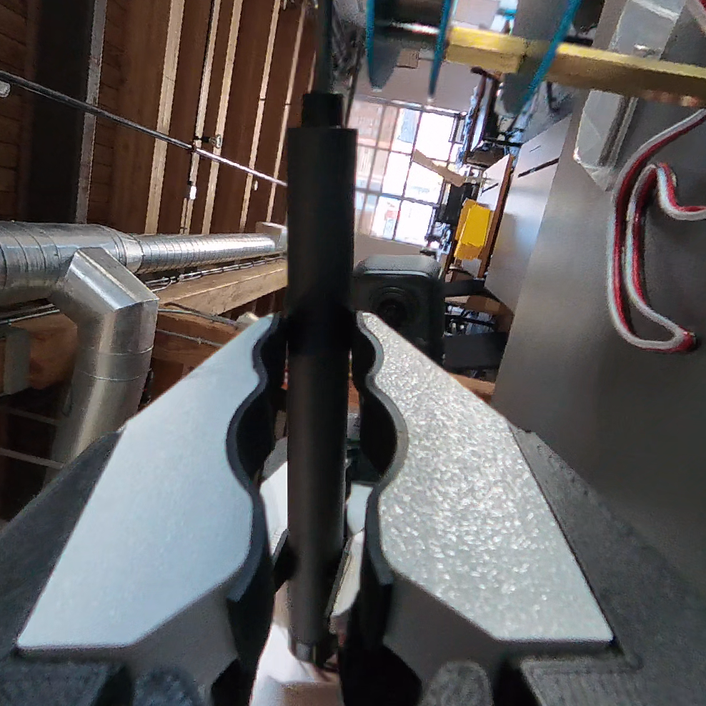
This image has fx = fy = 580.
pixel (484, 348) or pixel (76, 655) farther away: pixel (484, 348)
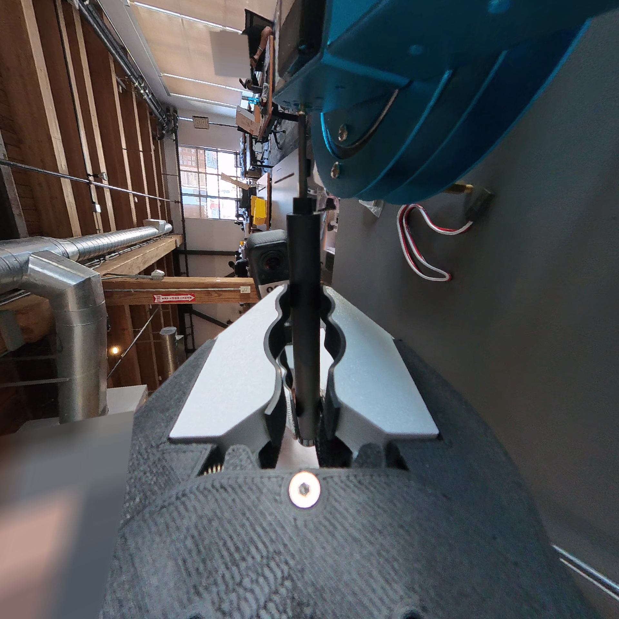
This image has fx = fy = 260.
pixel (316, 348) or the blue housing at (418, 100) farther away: pixel (316, 348)
